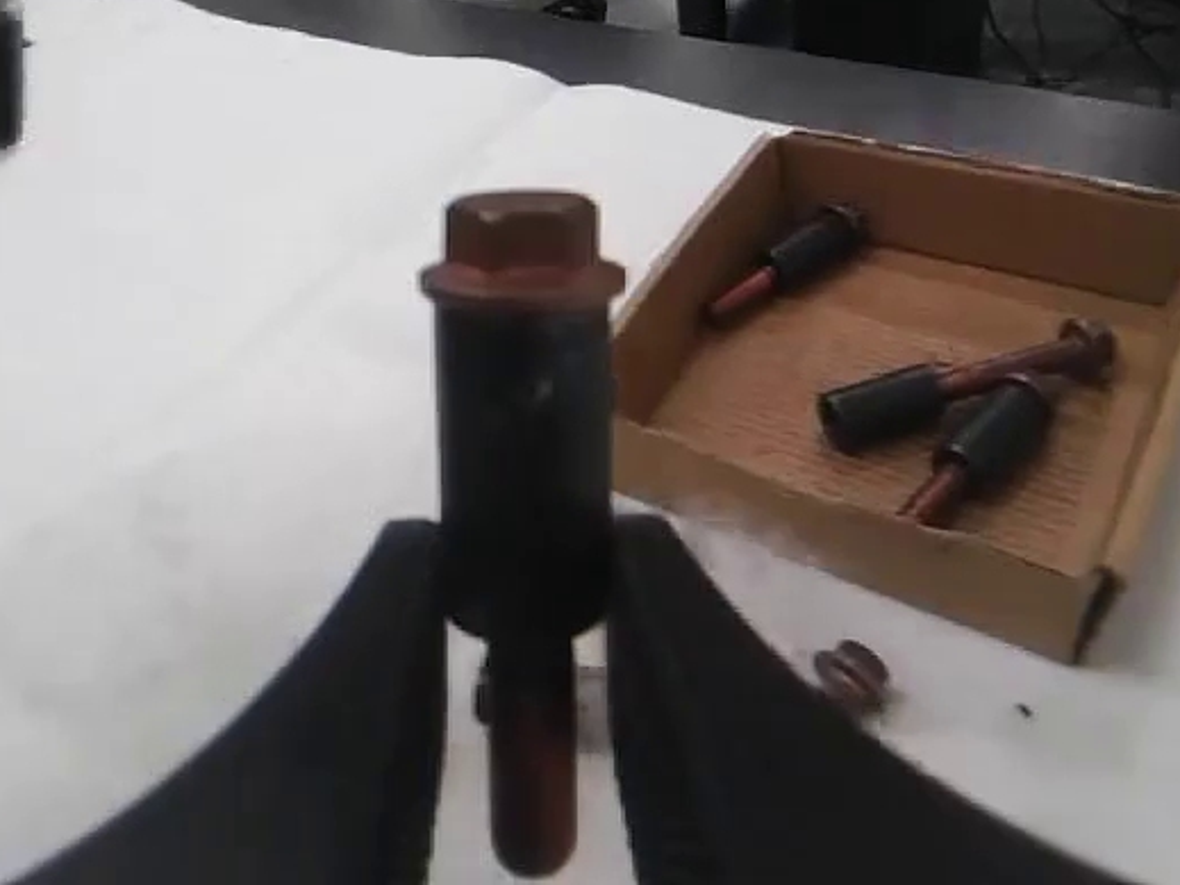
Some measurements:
If you ran np.flipud on the photo, which side would the copper flanged bolt at column 851, row 674 appear on, left or right?
(1) left (2) right
(2) right

Stitching this image onto the left end of a panorama, would the cardboard box at column 987, row 253 sit nearer the stitch line than the far edge?
(1) no (2) yes
(2) yes

